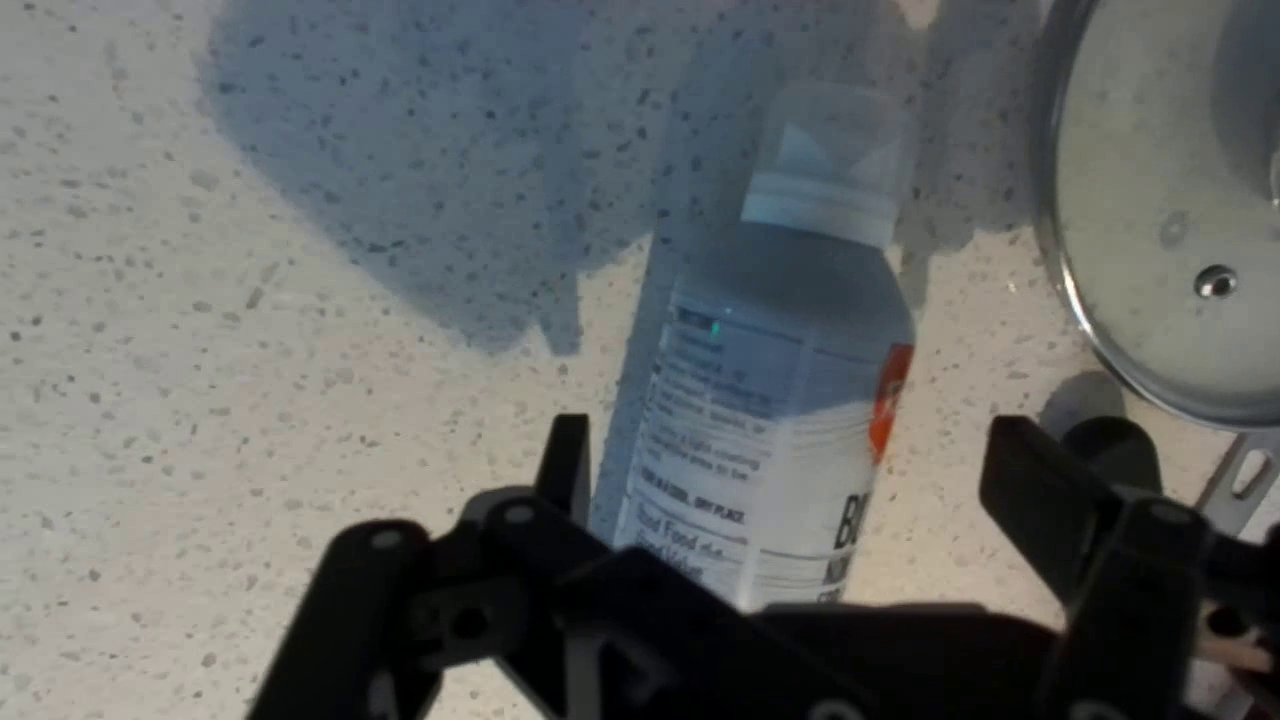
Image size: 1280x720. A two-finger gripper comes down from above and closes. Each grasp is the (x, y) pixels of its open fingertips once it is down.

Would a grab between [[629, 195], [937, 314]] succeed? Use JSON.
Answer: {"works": true}

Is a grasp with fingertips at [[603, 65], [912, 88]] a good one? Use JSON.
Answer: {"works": false, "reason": "slips"}

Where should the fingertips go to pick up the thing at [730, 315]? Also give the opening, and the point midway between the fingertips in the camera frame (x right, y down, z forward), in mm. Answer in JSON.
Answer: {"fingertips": [[583, 292], [919, 394]], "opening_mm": 89, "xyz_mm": [27, -4, 174]}

